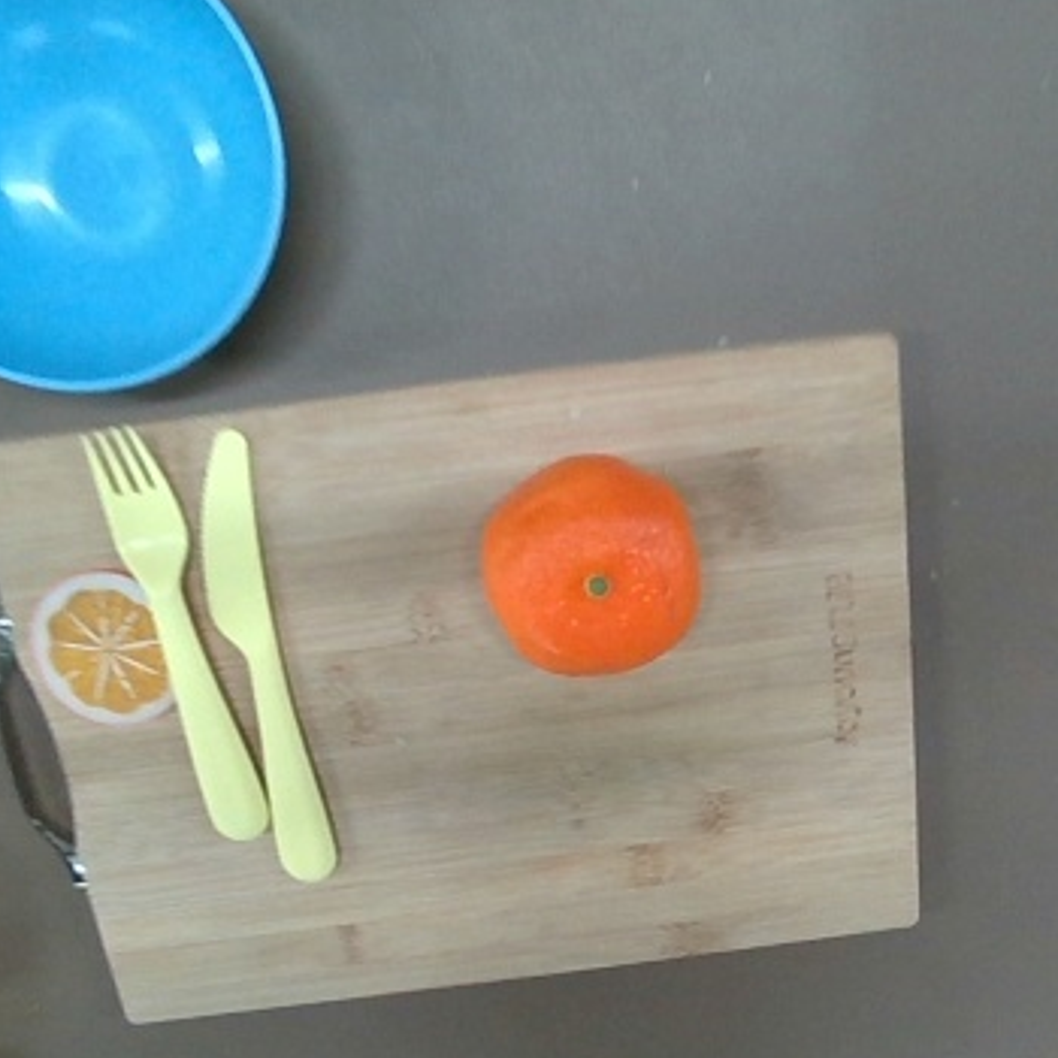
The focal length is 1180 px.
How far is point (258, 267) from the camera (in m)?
0.35
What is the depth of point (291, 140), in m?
0.39
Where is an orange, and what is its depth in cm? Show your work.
Position in the image: (587, 545)
Edge pixels: (567, 461), (614, 673)
Apparent size = √((614 - 567)² + (673 - 461)²) = 217 px
Real size ≈ 7.1 cm
Distance from the camera = focal length × real size / apparent size = 1180 × 7.1 / 217 = 38.6 cm
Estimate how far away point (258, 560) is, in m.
0.42
